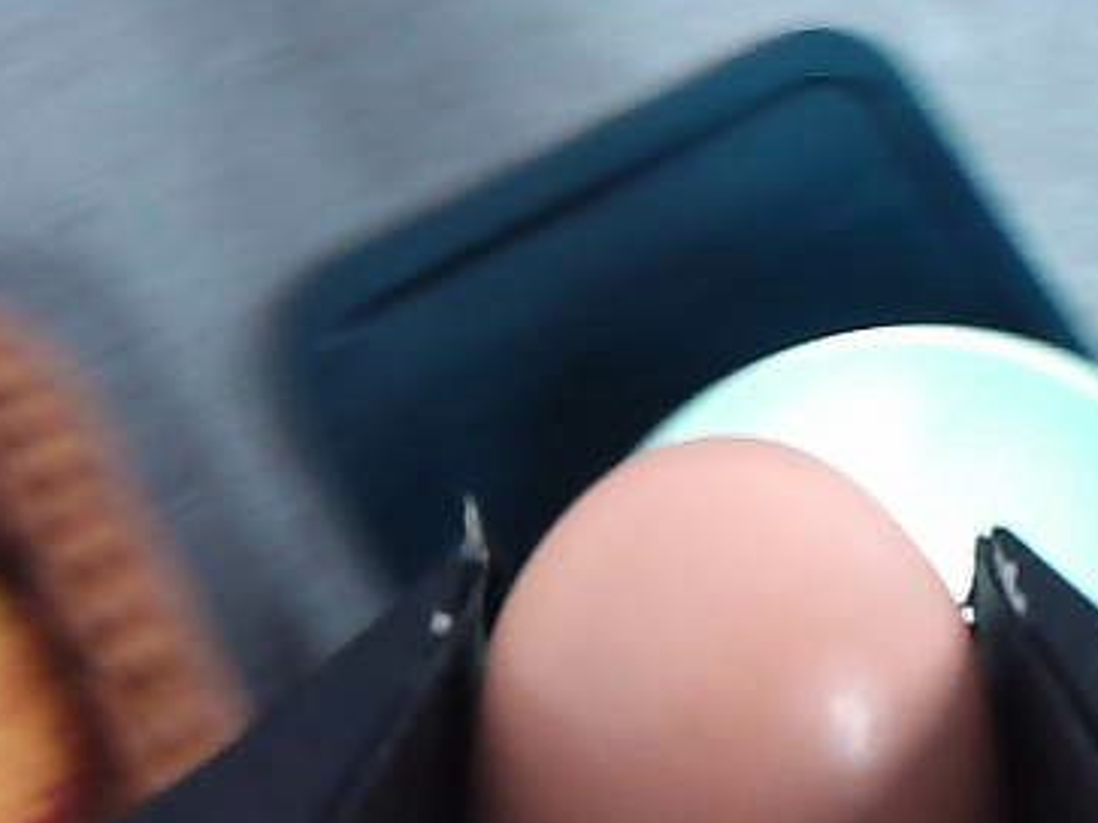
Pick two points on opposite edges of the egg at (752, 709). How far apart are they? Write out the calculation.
Physical size ~ 3.9 cm
Edge pixels: (479, 709), (987, 709)
Size in pixels = 987 - 479 = 508 px
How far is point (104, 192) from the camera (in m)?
0.314
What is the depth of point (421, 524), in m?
0.295
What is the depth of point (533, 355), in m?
0.311
